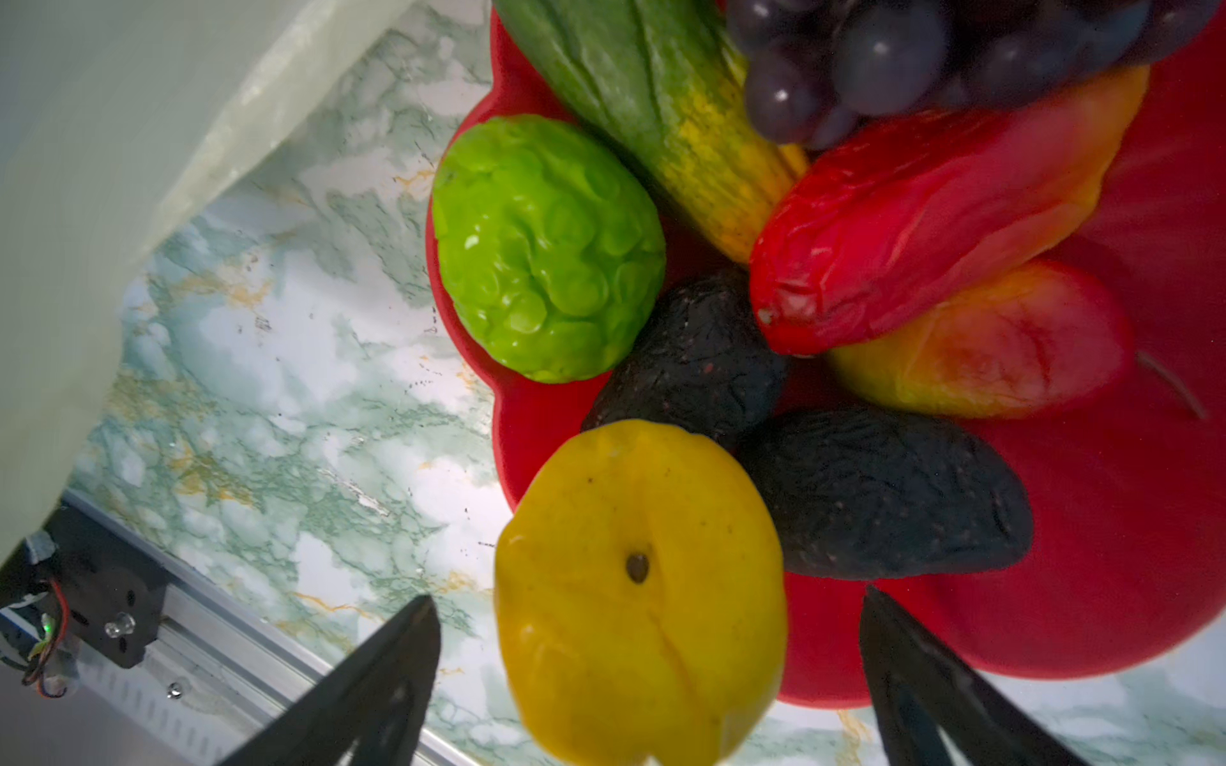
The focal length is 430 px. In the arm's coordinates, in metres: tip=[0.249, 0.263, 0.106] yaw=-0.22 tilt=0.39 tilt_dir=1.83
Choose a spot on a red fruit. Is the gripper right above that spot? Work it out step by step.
Red fruit: at (928, 219)
Where the gripper would land: (642, 615)
Error right in the picture ≈ 0.057 m
Error up in the picture ≈ 0.079 m
Picture right, in the arm's axes = (cos(yaw), sin(yaw)) = (cos(-0.22), sin(-0.22)) = (0.976, -0.218)
Picture up, in the arm's axes = (-sin(yaw), cos(yaw)) = (0.218, 0.976)
Move = error right × picture right + error up × picture up = 0.057 × (0.976, -0.218) + 0.079 × (0.218, 0.976) = (0.073, 0.065) m
Goal = tip + move = (0.249, 0.263) + (0.073, 0.065) = (0.322, 0.328) m
Length of the move = √(0.073² + 0.065²) = 0.098 m
Lined up (within 0.02 m)? 0.098 ≥ 0.02, so no
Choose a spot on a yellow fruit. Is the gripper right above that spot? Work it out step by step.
Yellow fruit: at (640, 583)
Where the gripper would land: (642, 615)
Error right in the picture ≈ 0.000 m
Error up in the picture ≈ 0.008 m
Picture right, in the arm's axes = (cos(yaw), sin(yaw)) = (cos(-0.22), sin(-0.22)) = (0.976, -0.218)
Picture up, in the arm's axes = (-sin(yaw), cos(yaw)) = (0.218, 0.976)
Move = error right × picture right + error up × picture up = 0.000 × (0.976, -0.218) + 0.008 × (0.218, 0.976) = (0.002, 0.008) m
Goal = tip + move = (0.249, 0.263) + (0.002, 0.008) = (0.251, 0.271) m
Length of the move = √(0.002² + 0.008²) = 0.008 m
Lined up (within 0.02 m)? 0.008 < 0.02, so yes
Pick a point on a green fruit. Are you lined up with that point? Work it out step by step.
Green fruit: at (544, 245)
Where the gripper would land: (642, 615)
Error right in the picture ≈ -0.024 m
Error up in the picture ≈ 0.076 m
Picture right, in the arm's axes = (cos(yaw), sin(yaw)) = (cos(-0.22), sin(-0.22)) = (0.976, -0.218)
Picture up, in the arm's axes = (-sin(yaw), cos(yaw)) = (0.218, 0.976)
Move = error right × picture right + error up × picture up = -0.024 × (0.976, -0.218) + 0.076 × (0.218, 0.976) = (-0.007, 0.079) m
Goal = tip + move = (0.249, 0.263) + (-0.007, 0.079) = (0.242, 0.342) m
Length of the move = √((-0.007)² + 0.079²) = 0.079 m
Lined up (within 0.02 m)? 0.079 ≥ 0.02, so no
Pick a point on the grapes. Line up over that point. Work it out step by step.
Grapes: at (928, 52)
Where the gripper would land: (642, 615)
Error right in the picture ≈ 0.048 m
Error up in the picture ≈ 0.101 m
Picture right, in the arm's axes = (cos(yaw), sin(yaw)) = (cos(-0.22), sin(-0.22)) = (0.976, -0.218)
Picture up, in the arm's axes = (-sin(yaw), cos(yaw)) = (0.218, 0.976)
Move = error right × picture right + error up × picture up = 0.048 × (0.976, -0.218) + 0.101 × (0.218, 0.976) = (0.069, 0.088) m
Goal = tip + move = (0.249, 0.263) + (0.069, 0.088) = (0.318, 0.351) m
Length of the move = √(0.069² + 0.088²) = 0.112 m
Lined up before moving (within 0.02 m)? 0.112 ≥ 0.02, so no
